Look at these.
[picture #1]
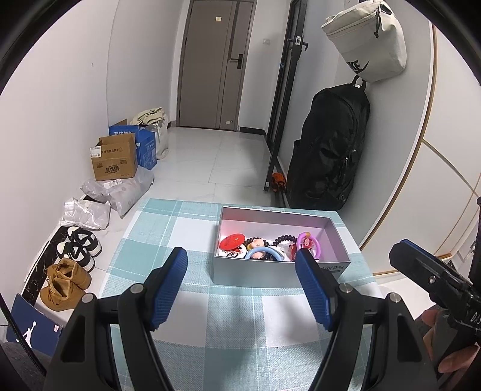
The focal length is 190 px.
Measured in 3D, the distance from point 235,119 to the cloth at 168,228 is 235.9 cm.
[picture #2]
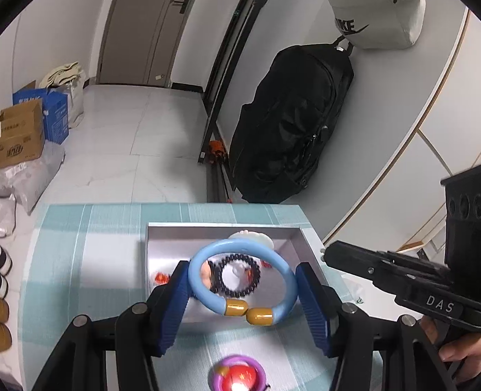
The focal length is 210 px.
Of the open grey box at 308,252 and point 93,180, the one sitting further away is point 93,180.
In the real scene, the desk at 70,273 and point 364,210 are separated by 58.6 cm, point to point.
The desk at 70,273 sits 17.1 cm from the camera.
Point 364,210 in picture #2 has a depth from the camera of 47.1 cm.
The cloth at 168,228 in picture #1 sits 30.7 cm from the camera.
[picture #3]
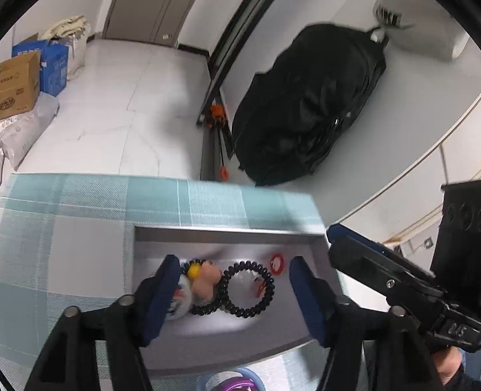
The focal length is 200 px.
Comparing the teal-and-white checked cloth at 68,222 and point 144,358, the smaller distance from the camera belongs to point 144,358.
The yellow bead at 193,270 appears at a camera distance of 16.4 cm.
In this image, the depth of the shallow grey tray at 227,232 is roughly 15.2 cm.
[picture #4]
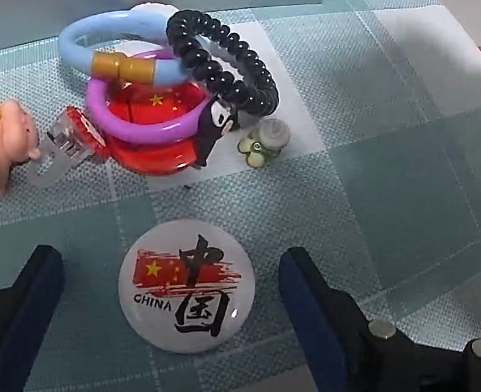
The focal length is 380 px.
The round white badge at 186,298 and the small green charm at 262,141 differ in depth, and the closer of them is the round white badge.
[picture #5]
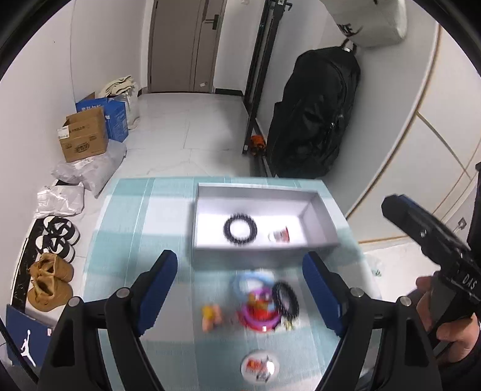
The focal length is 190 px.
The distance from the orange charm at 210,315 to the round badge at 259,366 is 8.5 cm.
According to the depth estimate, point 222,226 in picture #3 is 22.8 cm from the camera.
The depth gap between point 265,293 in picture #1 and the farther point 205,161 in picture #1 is 130.5 cm.
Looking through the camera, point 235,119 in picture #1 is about 233.5 cm away.
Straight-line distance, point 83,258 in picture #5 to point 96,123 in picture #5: 65.0 cm.
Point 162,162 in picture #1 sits 142.8 cm from the camera.
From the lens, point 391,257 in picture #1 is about 9.0 cm away.
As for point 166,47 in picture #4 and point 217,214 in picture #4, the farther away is point 166,47 in picture #4.
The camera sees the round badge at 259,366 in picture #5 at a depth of 14.2 cm.
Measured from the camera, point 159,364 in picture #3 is 10.9 cm away.
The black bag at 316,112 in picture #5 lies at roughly 42.7 cm from the camera.
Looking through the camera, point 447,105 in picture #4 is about 17.4 cm away.
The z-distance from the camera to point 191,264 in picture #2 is 10.9 cm.
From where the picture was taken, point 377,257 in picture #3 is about 9.0 cm away.
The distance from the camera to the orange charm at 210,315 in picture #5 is 16.7 cm.
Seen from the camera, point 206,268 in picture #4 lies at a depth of 11.7 cm.
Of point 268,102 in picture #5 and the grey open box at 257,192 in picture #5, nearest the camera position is the grey open box at 257,192 in picture #5.
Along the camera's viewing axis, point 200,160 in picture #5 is 111.0 cm out.
